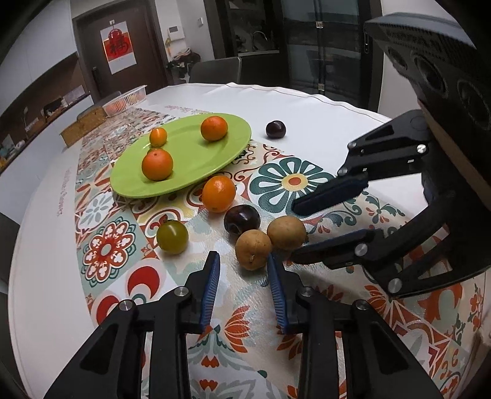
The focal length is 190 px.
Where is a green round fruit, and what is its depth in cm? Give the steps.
Pixel: (172, 237)
Edges: (172, 219), (172, 255)
Apparent span = 255 - 219 = 36 px
Real span ≈ 2.9 cm
Depth = focal length * real span / apparent span = 190 * 2.9 / 36 = 15.3 cm
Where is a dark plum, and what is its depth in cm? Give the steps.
Pixel: (241, 219)
Edges: (224, 226), (258, 213)
Apparent span = sqrt((258 - 224)^2 + (226 - 213)^2) = 36 px
Real span ≈ 2.9 cm
Depth = focal length * real span / apparent span = 190 * 2.9 / 36 = 15.3 cm
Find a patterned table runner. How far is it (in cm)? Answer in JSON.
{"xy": [116, 245], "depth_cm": 16.6}
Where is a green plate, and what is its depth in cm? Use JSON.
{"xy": [190, 181], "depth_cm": 18.2}
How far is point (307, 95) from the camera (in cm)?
40.7
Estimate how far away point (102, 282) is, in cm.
13.7
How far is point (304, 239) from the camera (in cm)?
13.3
